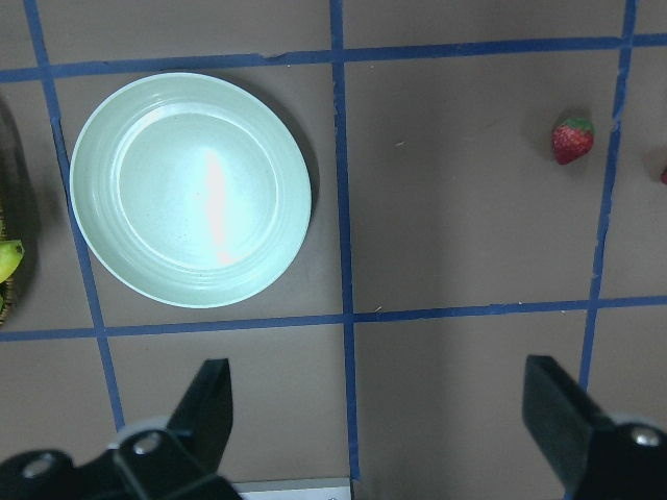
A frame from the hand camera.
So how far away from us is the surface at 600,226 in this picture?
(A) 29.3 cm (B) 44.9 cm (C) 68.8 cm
(B) 44.9 cm
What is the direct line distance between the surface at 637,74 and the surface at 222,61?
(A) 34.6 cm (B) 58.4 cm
(A) 34.6 cm
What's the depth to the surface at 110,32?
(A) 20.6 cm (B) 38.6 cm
(B) 38.6 cm
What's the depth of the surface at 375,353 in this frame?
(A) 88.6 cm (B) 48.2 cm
(B) 48.2 cm
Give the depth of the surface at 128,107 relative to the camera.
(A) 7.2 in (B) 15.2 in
(B) 15.2 in
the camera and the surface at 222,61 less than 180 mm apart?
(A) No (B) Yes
(A) No
